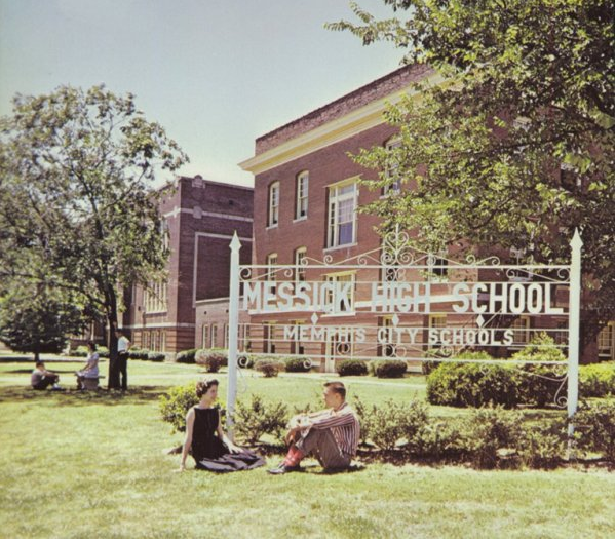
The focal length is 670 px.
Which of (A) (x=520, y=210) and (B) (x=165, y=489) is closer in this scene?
(B) (x=165, y=489)

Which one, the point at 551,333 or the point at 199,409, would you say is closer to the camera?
the point at 199,409

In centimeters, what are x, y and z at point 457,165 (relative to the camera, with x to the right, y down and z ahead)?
(213, -148, 956)

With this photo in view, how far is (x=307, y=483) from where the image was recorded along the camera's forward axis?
21.5ft

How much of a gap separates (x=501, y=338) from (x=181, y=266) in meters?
20.8

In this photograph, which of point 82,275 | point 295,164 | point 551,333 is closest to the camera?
point 82,275

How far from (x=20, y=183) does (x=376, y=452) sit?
29.3ft

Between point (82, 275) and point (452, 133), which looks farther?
point (82, 275)

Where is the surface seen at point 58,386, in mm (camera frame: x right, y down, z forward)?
(-6130, 2870, 16438)

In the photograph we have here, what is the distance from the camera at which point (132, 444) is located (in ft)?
29.5

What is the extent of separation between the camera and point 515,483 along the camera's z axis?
648 centimetres

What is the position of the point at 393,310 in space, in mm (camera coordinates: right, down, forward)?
(1025, 491, 8016)

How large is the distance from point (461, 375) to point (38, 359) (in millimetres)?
20827

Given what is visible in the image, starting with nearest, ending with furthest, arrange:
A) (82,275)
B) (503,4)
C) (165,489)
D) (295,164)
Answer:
(165,489)
(503,4)
(82,275)
(295,164)

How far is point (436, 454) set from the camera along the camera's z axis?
7629 mm

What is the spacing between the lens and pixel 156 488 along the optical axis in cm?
650

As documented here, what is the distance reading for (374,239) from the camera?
24438mm

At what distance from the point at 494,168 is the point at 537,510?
193 inches

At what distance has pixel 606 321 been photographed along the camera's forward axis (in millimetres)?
15492

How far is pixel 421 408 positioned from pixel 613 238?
3507mm

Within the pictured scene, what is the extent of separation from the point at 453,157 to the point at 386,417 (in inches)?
168

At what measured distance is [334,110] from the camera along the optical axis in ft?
88.0

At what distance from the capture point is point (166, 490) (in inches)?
252
